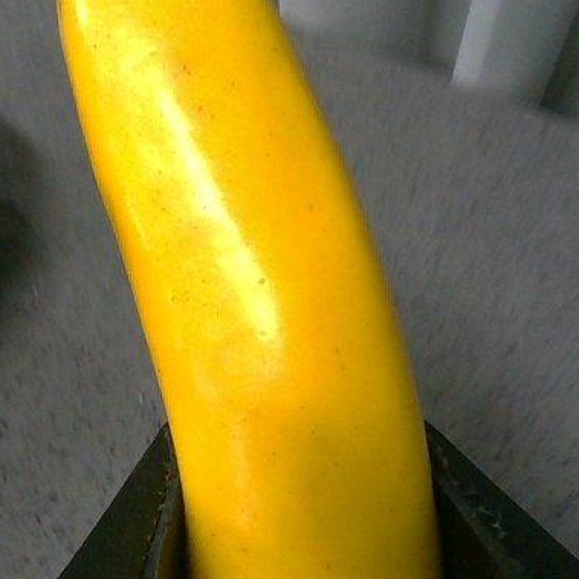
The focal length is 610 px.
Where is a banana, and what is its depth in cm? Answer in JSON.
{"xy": [240, 321], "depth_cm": 7.4}
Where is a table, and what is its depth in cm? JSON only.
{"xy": [561, 309], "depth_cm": 25.3}
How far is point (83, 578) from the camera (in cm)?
6.5
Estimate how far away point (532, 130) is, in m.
0.30
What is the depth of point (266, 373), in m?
0.07
